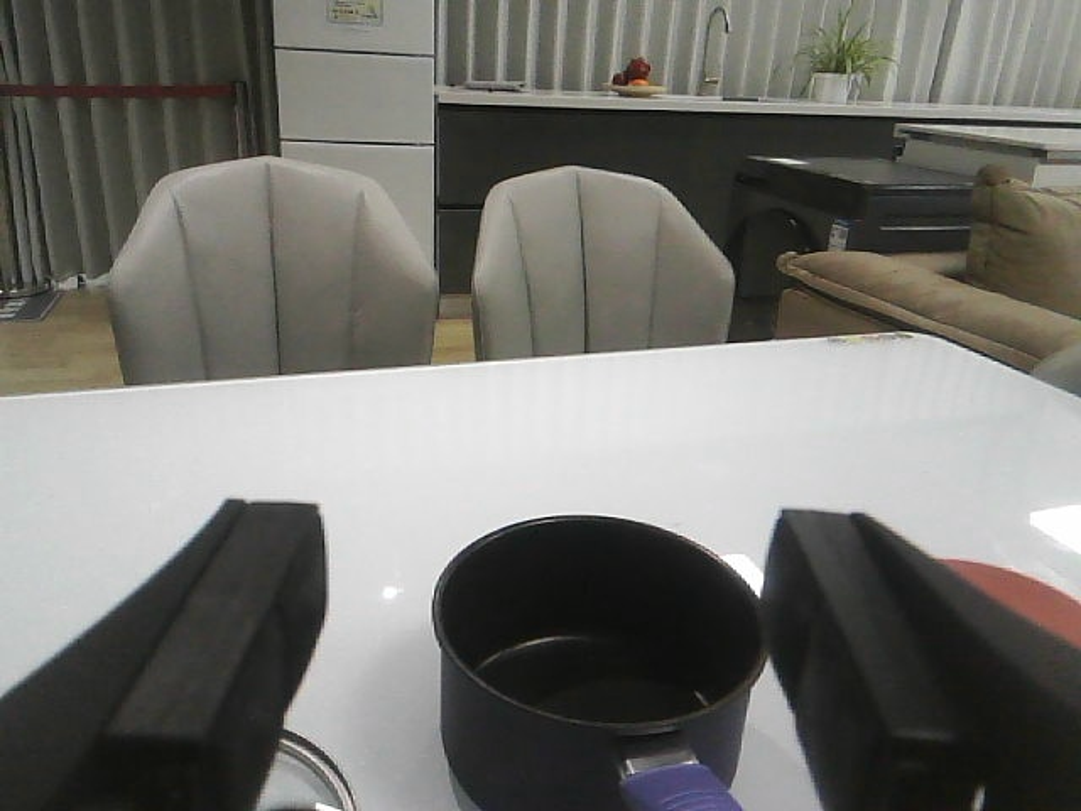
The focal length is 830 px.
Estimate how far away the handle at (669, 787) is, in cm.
32.4
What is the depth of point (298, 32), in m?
2.75
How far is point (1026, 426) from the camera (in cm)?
88.6
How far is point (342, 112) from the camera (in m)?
2.85
